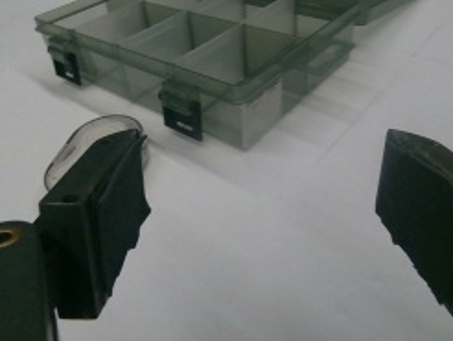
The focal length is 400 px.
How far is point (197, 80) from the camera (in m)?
0.203
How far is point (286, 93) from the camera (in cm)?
22.8
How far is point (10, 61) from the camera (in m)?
0.336
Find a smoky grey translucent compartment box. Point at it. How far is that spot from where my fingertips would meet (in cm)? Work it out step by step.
Where the fingertips would meet: at (261, 170), depth ≈ 11.2 cm
Smoky grey translucent compartment box: at (212, 41), depth ≈ 23.3 cm
Ahead = object depth − fingertip depth = 23.3 − 11.2 = 12.1 cm
Right of the fingertips ≈ -1.9 cm
Down from the fingertips ≈ -6.8 cm
Total distance = √(ahead² + right² + down²) = √(12.1² + (-1.9)² + (-6.8)²) = 14.0 cm
